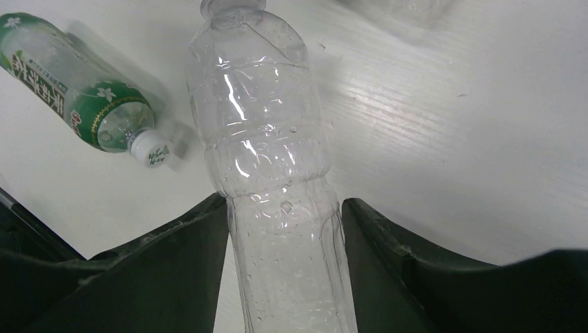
**Question:** In this image, which is closer: the surface at 477,109 or the surface at 272,319? Return JSON.
**Answer:** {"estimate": "surface at 272,319"}

**Question:** In this image, which is closer: the surface at 195,166 or the surface at 505,35? Return JSON.
**Answer:** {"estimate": "surface at 505,35"}

**Question:** Work out how far the surface at 394,67 is from the camera's viewpoint. [meters] Return JSON.
**Answer:** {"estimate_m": 0.219}

